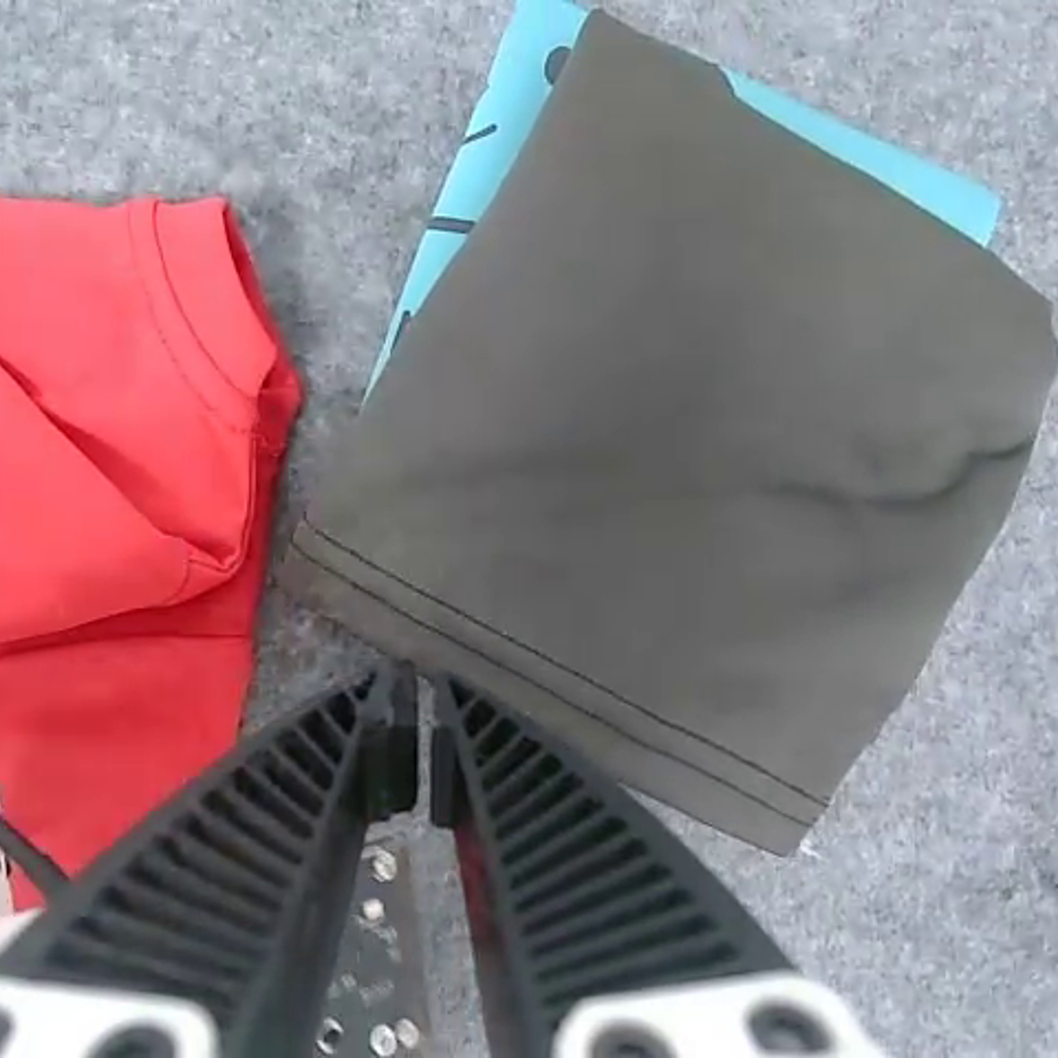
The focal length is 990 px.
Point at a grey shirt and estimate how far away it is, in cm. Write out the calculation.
Location: (688, 486)
Edges: (399, 302), (977, 565)
Apparent size = √((977 - 399)² + (565 - 302)²) = 635 px
Real size ≈ 16.8 cm
Depth = focal length × real size / apparent size = 990 × 16.8 / 635 = 26.2 cm
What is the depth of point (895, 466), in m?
0.261
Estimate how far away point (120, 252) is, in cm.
25.5
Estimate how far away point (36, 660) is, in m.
0.265
